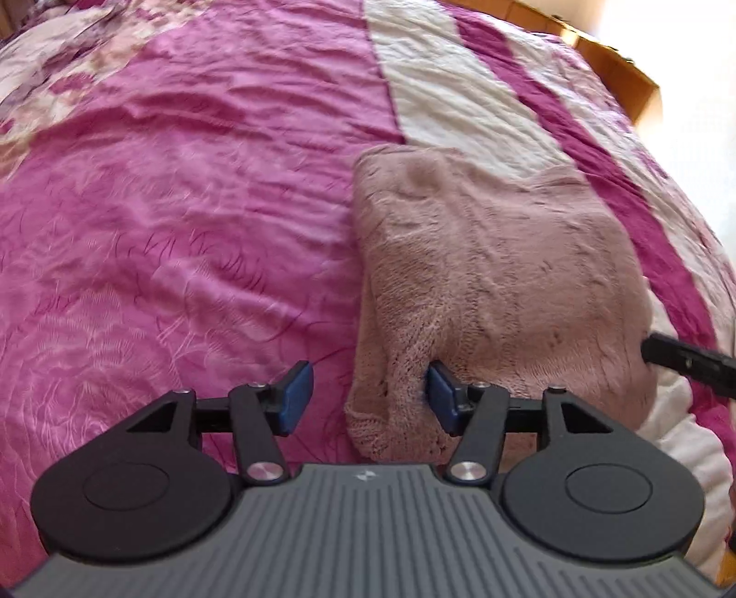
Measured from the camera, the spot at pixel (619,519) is 3.7 cm away.
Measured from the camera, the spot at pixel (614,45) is 157.0 cm away.
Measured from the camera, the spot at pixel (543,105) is 57.6 cm away.
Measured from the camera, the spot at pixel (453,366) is 14.3 cm away.
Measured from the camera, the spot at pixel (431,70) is 50.7 cm away.
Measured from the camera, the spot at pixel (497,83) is 57.6 cm away.
